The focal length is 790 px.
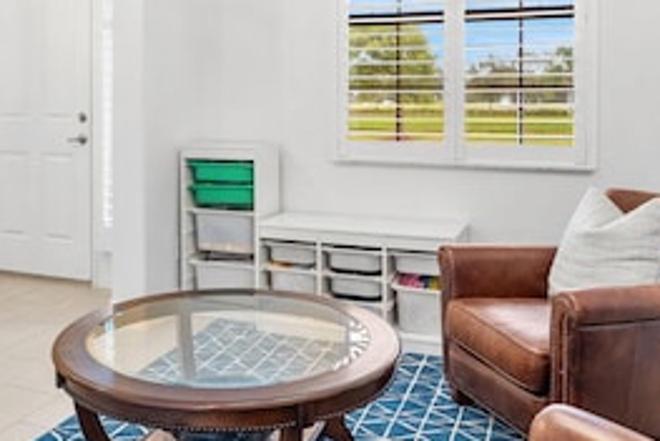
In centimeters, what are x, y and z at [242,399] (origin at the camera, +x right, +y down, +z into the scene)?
(-22, 43, 203)

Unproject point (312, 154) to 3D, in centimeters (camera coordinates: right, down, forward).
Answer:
(-10, -37, 425)

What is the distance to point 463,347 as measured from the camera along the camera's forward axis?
9.94 feet

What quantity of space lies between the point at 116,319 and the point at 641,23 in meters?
2.64

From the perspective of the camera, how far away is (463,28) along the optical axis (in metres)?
3.85

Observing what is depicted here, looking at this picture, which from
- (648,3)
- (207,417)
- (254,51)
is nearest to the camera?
(207,417)

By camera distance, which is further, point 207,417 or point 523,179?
point 523,179

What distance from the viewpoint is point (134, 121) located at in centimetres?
393

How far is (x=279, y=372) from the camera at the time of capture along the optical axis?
7.40 feet

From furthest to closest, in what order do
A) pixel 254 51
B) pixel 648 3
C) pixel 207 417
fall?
pixel 254 51 > pixel 648 3 > pixel 207 417

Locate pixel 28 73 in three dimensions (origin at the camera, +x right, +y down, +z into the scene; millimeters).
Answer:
(-1946, -942, 4865)

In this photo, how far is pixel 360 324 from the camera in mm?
2652

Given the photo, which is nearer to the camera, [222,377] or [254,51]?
[222,377]

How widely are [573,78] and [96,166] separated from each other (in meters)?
2.81

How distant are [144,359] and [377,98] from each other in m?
2.18

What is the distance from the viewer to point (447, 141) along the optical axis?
397 cm

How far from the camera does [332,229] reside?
3.83 metres

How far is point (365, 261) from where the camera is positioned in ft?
12.6

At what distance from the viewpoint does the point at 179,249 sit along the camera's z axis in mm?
4228

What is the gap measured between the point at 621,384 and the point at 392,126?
186cm

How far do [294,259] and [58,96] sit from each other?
2.00 m

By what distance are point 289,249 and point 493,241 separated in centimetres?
100

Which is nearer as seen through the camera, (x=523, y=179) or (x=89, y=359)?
(x=89, y=359)
